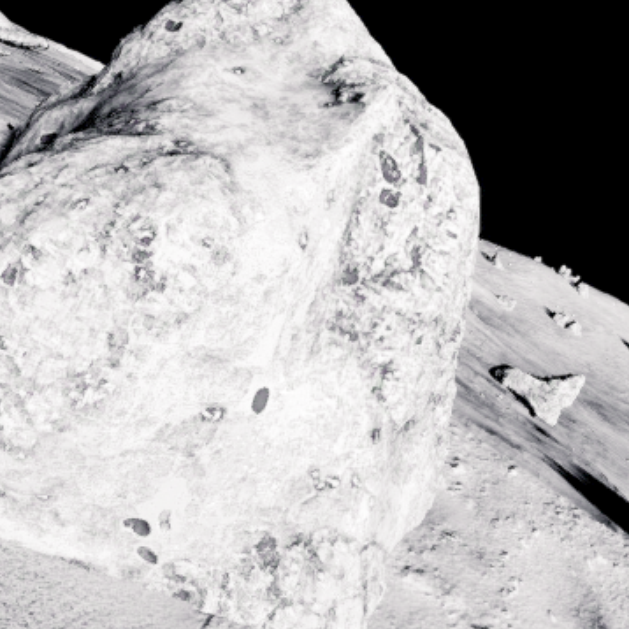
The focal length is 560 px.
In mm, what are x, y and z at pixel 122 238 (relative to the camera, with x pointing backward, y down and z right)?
(-1586, -218, -521)

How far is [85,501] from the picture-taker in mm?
1998

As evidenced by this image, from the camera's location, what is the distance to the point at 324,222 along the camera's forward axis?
1.95 m

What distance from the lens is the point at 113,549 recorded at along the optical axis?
213 cm

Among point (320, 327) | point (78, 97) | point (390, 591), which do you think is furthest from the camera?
point (78, 97)

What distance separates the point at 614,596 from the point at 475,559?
1029mm

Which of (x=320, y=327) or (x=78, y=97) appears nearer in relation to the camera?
(x=320, y=327)

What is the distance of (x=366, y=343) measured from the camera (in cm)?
227

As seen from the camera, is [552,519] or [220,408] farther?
[552,519]

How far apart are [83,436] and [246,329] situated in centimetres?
55

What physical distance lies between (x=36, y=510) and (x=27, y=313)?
2.60 feet

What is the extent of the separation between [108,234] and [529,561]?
3004 mm

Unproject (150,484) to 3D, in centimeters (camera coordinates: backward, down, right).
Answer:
(-202, 55, -54)

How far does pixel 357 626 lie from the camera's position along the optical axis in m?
2.30

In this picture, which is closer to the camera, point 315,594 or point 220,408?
point 220,408

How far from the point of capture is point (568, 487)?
477cm

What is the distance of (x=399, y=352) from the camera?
2.34 meters

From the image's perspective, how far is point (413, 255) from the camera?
2.27m

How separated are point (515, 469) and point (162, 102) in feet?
11.4

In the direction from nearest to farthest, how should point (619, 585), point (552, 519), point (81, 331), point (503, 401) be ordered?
1. point (81, 331)
2. point (619, 585)
3. point (552, 519)
4. point (503, 401)

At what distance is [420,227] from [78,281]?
1.30 m

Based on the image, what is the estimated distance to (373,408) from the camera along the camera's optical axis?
2350mm

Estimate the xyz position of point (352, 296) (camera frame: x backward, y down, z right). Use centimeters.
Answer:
(-220, -8, 16)
